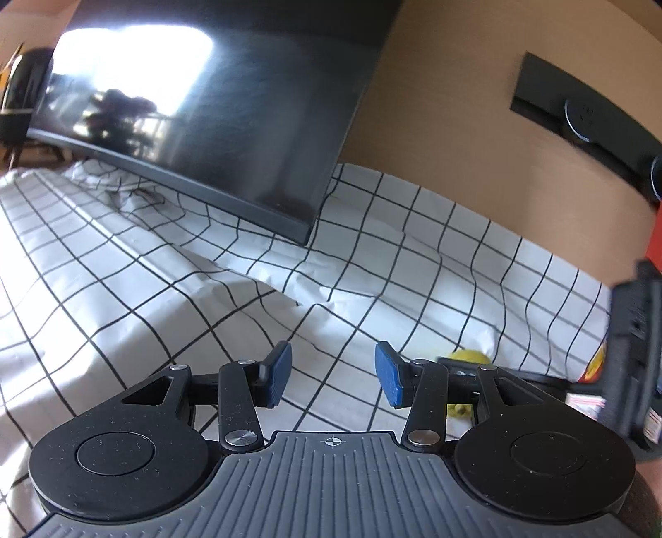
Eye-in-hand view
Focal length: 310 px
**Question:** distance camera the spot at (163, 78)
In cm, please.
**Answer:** approximately 26.7 centimetres

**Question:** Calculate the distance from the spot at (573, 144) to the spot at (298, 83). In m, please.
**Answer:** approximately 0.328 metres

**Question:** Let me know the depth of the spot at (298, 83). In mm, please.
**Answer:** approximately 230 millimetres

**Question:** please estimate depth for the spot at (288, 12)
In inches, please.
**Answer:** approximately 8.5 inches

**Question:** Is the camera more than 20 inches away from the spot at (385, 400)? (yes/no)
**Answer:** no

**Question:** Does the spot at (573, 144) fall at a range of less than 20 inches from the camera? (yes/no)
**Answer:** yes

